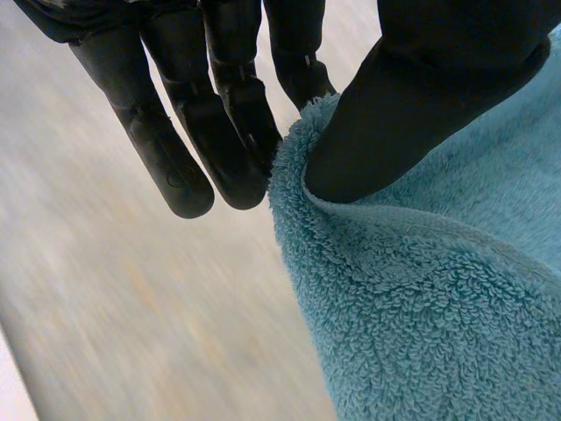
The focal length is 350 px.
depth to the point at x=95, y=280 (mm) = 583
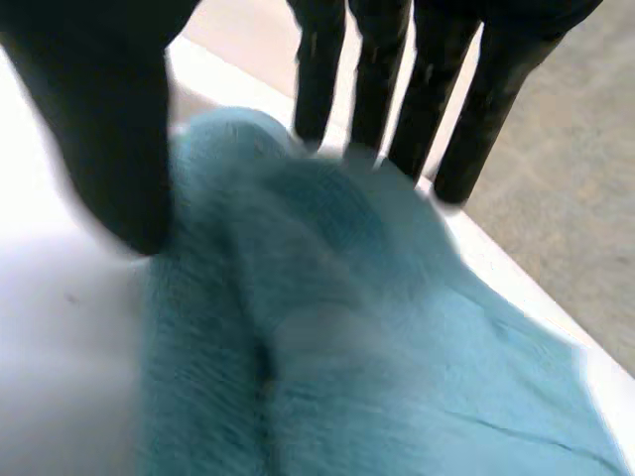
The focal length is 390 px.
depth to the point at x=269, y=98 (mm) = 519
